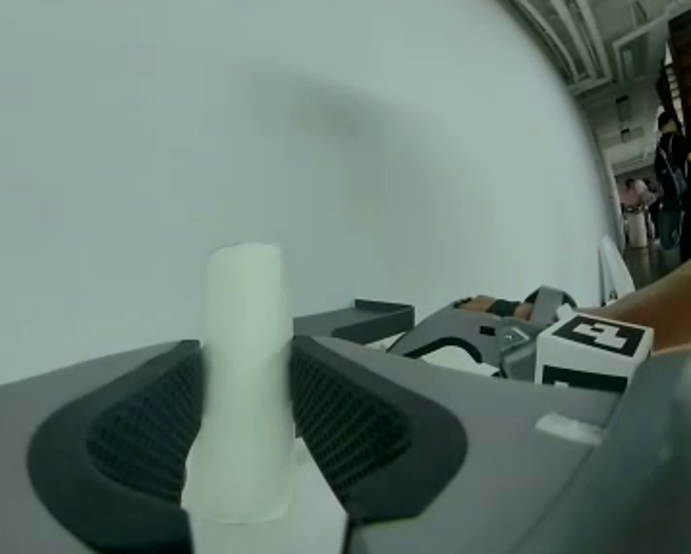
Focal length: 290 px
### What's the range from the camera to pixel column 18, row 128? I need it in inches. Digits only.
4.9

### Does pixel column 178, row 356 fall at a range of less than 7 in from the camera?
yes

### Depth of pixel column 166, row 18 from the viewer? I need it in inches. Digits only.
7.9

